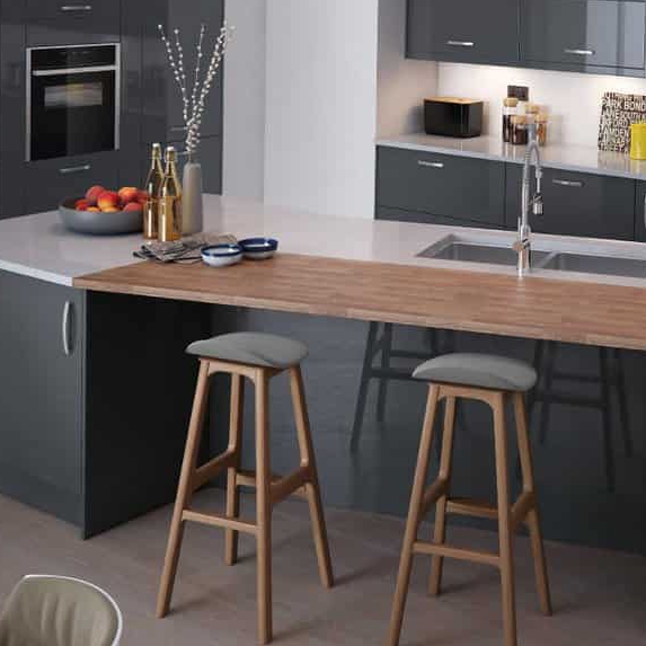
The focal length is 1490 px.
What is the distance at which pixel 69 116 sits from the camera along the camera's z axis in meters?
7.59

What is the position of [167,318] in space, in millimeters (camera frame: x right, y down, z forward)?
(-540, -16, 5204)

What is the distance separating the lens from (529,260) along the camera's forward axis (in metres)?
5.06

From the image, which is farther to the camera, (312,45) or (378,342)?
(312,45)

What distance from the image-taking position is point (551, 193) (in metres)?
7.49

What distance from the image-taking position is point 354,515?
17.2 feet

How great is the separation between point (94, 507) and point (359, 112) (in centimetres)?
377

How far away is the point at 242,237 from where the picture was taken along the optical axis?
5.42 metres

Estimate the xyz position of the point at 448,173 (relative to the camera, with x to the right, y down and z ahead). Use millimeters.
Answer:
(663, -794, 7875)

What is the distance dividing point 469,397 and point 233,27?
464 centimetres

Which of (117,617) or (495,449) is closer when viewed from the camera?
(117,617)

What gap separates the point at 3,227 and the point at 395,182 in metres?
3.03

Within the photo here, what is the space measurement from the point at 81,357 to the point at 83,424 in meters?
0.22

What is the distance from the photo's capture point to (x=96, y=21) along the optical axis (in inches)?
299

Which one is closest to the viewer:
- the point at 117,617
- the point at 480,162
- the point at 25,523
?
the point at 117,617

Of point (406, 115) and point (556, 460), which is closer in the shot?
point (556, 460)

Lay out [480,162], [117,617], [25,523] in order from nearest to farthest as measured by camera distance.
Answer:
[117,617] → [25,523] → [480,162]

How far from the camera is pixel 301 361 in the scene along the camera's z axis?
482 centimetres

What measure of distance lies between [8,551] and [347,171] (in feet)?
12.9

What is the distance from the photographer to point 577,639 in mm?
4320

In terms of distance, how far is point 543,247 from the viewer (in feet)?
17.3

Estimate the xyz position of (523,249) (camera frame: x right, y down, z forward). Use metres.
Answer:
(0.67, -0.24, 4.93)

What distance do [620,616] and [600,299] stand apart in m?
0.95
